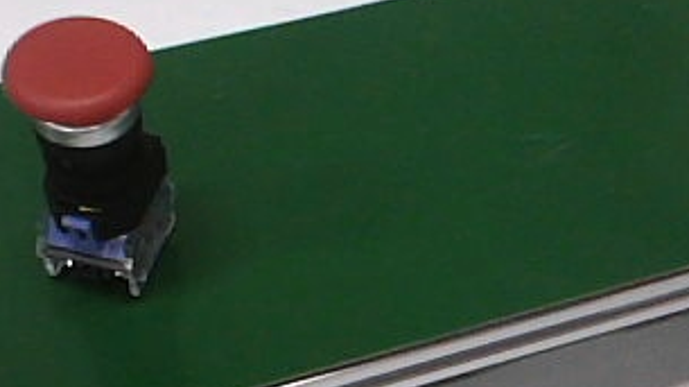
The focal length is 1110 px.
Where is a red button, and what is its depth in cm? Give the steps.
Location: (77, 71)
Edge pixels: (3, 71), (152, 71)
Apparent size = 152 - 3 = 149 px
Physical size ~ 3.6 cm
Distance = focal length * physical size / apparent size = 1110 * 3.6 / 149 = 26.8 cm
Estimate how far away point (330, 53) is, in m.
0.398
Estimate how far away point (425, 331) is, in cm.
32.6
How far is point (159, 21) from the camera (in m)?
0.513
